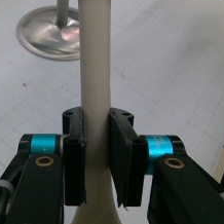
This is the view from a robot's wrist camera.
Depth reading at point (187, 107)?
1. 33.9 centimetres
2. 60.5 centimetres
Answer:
1
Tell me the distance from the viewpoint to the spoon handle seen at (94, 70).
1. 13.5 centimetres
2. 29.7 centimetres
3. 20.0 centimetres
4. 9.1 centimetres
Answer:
4
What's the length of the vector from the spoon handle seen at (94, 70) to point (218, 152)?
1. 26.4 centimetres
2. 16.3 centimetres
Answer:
1
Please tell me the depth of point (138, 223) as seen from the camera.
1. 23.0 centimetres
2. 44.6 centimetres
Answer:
1
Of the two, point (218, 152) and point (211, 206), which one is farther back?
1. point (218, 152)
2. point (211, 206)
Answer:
1
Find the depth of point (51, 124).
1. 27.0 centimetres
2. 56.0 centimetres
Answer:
1
